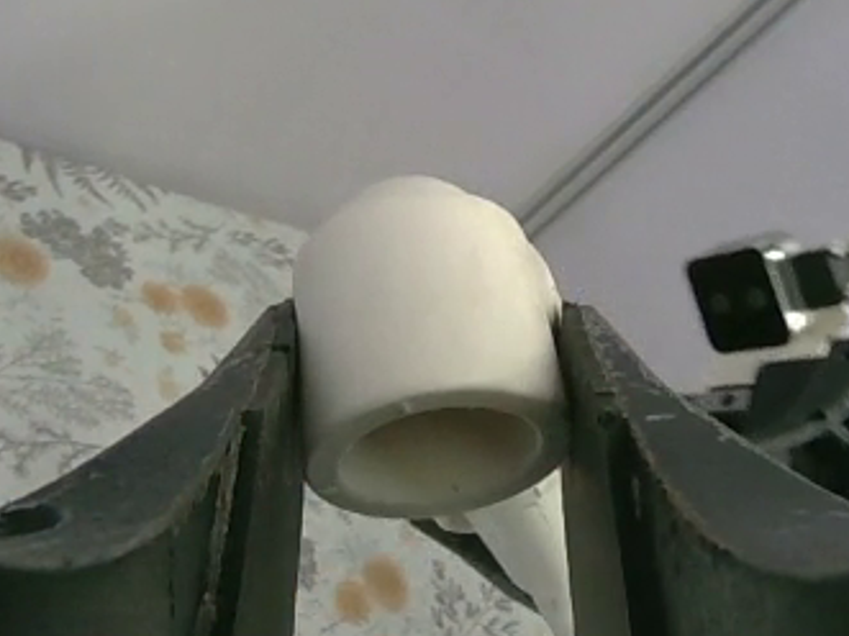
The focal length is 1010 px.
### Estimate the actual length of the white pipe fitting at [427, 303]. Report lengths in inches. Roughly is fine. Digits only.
2

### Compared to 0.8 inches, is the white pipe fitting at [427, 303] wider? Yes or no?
Yes

